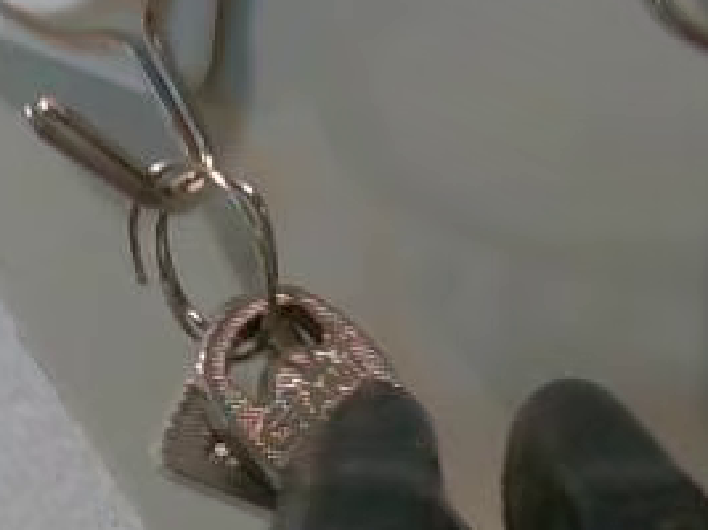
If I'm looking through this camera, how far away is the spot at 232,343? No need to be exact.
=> The camera's distance to the spot at 232,343 comes out to 12cm.
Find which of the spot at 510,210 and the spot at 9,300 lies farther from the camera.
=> Between the spot at 510,210 and the spot at 9,300, the one lying at greater depth is the spot at 9,300.
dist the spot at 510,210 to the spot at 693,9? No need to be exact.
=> The distance separating the spot at 510,210 and the spot at 693,9 is roughly 3cm.
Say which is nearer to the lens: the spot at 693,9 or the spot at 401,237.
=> Looking at the spot at 693,9 and the spot at 401,237, what sits nearer the lens is the spot at 693,9.
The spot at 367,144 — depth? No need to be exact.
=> From the viewpoint of this photo, the spot at 367,144 is 12cm away.
